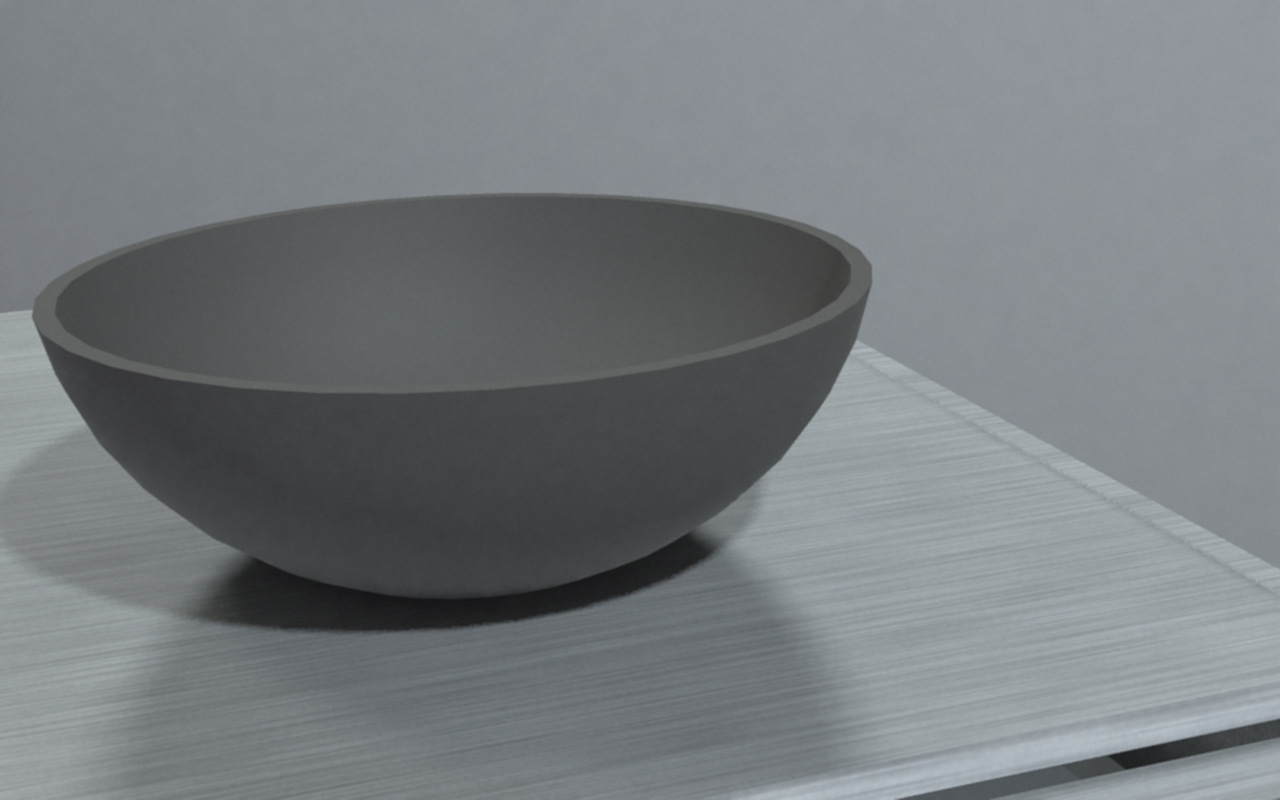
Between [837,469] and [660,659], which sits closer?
[660,659]

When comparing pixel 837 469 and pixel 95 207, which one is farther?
pixel 95 207

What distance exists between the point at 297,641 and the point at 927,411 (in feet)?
0.437

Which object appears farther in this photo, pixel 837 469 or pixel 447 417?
pixel 837 469

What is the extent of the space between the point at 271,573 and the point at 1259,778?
5.37 inches

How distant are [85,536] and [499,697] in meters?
0.089

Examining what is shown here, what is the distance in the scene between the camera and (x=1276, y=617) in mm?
261

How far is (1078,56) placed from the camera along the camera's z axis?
254.7 cm

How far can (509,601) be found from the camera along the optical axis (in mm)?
272

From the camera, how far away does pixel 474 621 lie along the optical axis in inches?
10.47

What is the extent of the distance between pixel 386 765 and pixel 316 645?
0.120 feet

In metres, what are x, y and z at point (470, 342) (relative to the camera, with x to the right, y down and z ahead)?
(-0.029, -0.010, 0.337)

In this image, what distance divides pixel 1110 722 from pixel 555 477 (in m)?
0.072

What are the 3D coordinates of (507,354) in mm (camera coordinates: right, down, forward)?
(-22, -8, 336)

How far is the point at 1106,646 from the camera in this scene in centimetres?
25.3

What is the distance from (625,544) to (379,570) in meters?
0.032

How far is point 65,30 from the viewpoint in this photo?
10.611 ft

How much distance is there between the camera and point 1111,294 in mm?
2614

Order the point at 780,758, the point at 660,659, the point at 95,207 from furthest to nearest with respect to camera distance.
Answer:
the point at 95,207
the point at 660,659
the point at 780,758

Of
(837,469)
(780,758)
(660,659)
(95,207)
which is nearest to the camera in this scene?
(780,758)

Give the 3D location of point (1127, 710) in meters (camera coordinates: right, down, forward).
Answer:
(0.058, 0.037, 0.236)

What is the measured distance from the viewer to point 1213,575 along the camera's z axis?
275 millimetres

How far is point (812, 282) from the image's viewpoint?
303 mm
